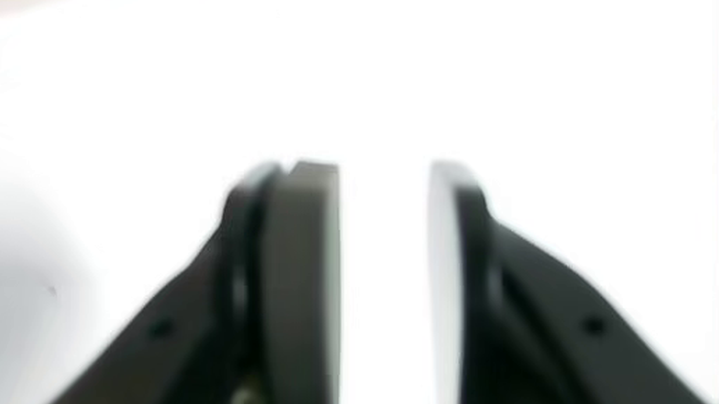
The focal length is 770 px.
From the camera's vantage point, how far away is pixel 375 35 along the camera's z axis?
26.3cm

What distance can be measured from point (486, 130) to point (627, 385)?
21.4 cm

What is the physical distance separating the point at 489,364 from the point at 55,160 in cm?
15.6

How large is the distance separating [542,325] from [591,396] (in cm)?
1.3

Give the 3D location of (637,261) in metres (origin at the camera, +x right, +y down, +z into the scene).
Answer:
(0.115, 0.025, 0.311)

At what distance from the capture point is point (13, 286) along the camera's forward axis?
20.1 centimetres

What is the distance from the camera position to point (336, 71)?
0.831 feet

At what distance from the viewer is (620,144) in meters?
0.32

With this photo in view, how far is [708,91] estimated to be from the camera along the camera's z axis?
0.34 meters

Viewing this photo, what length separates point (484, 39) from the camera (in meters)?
0.29

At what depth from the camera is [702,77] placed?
0.34 meters

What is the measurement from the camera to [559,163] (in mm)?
297

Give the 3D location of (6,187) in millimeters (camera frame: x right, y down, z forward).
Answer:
(-92, -3, 203)

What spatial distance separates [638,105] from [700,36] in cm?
5.5

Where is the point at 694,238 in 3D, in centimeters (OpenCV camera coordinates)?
(14.7, 1.6, 32.9)

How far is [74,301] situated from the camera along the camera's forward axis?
0.679 ft
